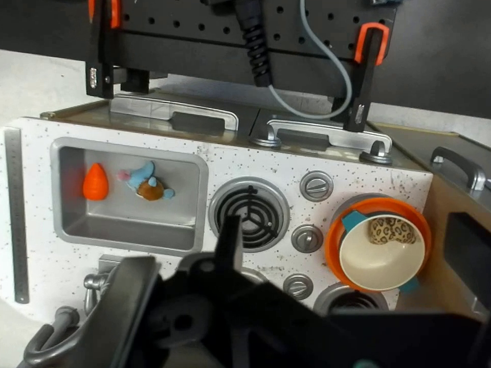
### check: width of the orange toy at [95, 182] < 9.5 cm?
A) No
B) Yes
B) Yes

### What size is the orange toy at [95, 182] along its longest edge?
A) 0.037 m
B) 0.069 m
B) 0.069 m

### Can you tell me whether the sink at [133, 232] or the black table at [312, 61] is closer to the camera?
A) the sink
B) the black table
B) the black table

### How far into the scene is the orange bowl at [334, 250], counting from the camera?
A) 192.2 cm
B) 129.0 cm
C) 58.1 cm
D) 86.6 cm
C) 58.1 cm

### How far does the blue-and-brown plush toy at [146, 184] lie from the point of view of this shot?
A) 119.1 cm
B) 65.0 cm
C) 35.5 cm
B) 65.0 cm

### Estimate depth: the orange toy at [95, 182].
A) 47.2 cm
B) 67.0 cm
B) 67.0 cm

